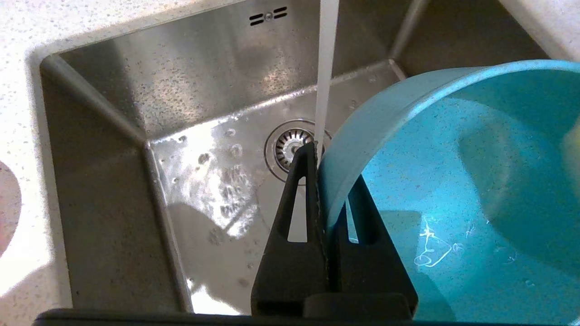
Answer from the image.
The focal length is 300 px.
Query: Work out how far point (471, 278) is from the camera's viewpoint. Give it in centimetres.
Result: Roughly 14.9 centimetres from the viewpoint.
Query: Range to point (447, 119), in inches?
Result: It's 5.4 inches away.
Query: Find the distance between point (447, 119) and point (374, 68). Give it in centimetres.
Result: Approximately 43.6 centimetres.
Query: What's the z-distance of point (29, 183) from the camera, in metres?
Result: 0.240 metres.
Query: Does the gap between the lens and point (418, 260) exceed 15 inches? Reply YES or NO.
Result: NO
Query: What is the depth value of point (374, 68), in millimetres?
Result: Roughly 533 millimetres from the viewpoint.
